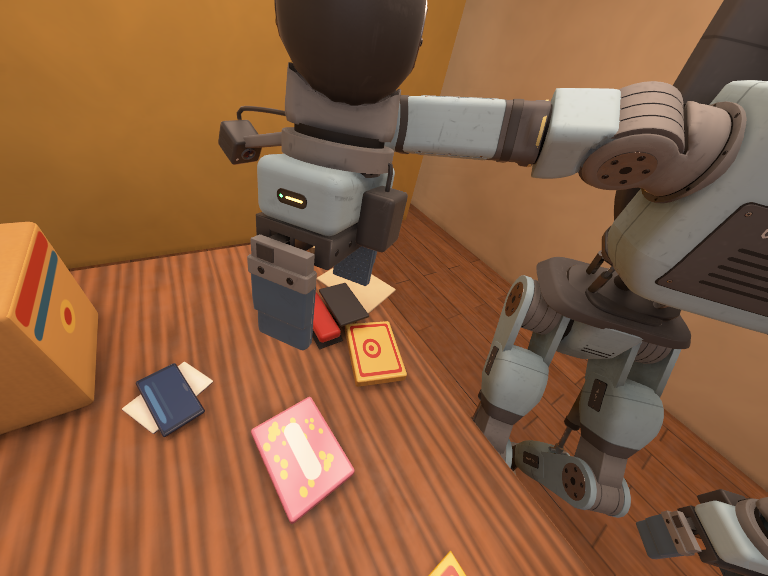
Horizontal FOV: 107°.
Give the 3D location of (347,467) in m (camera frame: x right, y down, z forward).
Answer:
(-0.069, 0.341, 0.538)

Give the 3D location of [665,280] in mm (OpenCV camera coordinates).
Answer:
(457, -12, 460)

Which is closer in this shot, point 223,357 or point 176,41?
point 223,357

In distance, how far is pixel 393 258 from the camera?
237.7 cm

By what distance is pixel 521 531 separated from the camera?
21.09 inches

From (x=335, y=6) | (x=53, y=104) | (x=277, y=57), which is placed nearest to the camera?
(x=335, y=6)

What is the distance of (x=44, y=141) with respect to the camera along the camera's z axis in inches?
50.89

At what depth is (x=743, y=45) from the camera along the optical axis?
407 mm

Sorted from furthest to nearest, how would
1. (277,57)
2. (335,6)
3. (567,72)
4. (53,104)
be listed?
(567,72) → (277,57) → (53,104) → (335,6)

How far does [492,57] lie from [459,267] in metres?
1.59

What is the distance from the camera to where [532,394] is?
73.9 cm

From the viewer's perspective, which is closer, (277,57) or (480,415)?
(480,415)

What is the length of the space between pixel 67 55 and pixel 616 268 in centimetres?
209.2

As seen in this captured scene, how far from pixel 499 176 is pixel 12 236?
2.52m

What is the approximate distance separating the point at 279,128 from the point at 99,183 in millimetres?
993

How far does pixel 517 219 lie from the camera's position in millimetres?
2249

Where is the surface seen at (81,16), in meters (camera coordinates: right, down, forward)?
(-1.211, -1.087, 1.134)

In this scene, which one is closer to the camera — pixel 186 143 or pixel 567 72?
pixel 186 143

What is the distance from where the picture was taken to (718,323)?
1.48 m

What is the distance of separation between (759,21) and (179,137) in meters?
2.04

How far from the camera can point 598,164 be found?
1.351ft

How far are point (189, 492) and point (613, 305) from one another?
3.144ft

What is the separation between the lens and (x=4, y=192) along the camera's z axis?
1.33 meters
